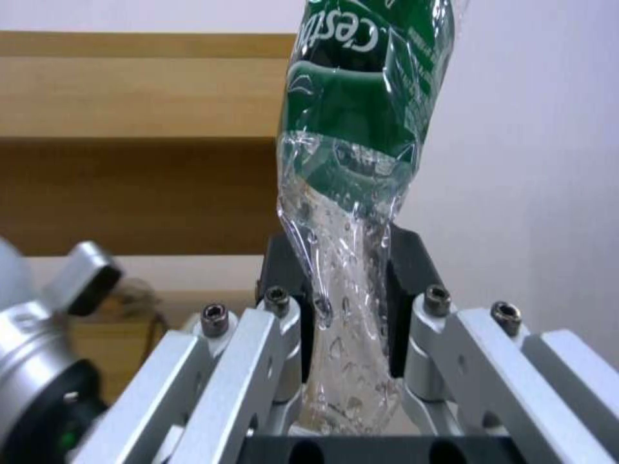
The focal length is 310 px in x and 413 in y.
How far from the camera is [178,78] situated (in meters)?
0.405

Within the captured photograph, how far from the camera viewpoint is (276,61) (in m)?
0.415

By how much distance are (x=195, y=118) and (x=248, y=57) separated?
0.093 metres

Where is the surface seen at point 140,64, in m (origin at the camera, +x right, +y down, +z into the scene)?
(-0.217, -0.165, 0.402)

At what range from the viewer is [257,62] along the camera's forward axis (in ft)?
1.357

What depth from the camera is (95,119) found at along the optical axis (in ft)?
1.271

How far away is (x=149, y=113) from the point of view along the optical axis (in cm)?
39.4

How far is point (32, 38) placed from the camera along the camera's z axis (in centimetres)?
39.3

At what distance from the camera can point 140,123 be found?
389 millimetres

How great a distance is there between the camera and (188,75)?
40.6 cm

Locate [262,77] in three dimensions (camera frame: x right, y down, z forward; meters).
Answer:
(-0.062, -0.155, 0.413)

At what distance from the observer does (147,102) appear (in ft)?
1.298

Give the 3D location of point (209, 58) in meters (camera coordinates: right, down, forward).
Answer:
(-0.131, -0.172, 0.410)

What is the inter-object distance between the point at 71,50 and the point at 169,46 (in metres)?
0.122

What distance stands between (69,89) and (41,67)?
42 millimetres
